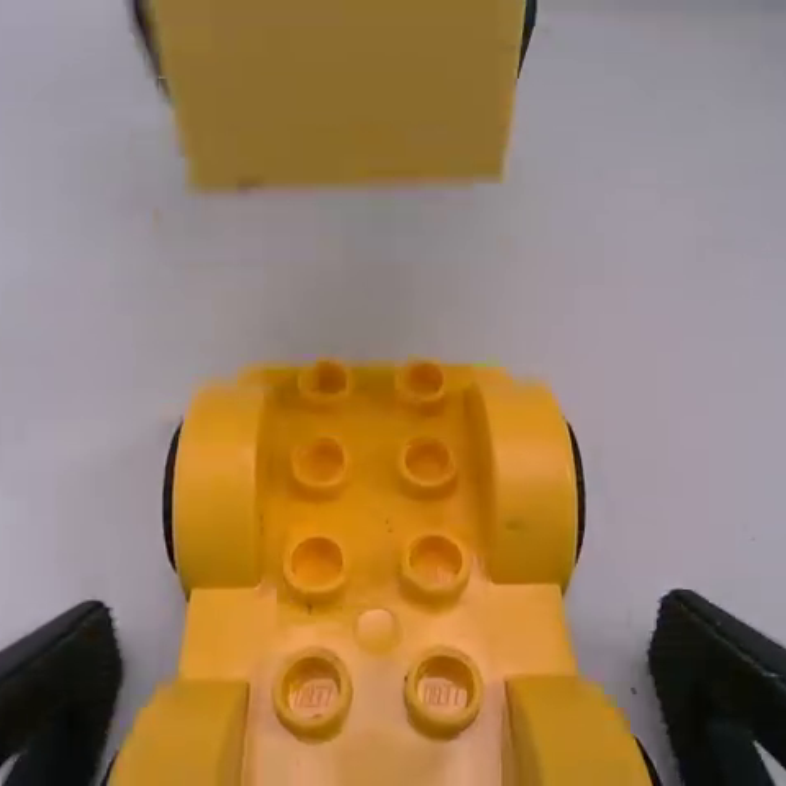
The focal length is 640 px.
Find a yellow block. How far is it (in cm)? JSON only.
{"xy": [297, 90], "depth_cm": 5.5}
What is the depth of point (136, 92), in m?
0.221
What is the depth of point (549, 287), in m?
0.161
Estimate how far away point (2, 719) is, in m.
0.060
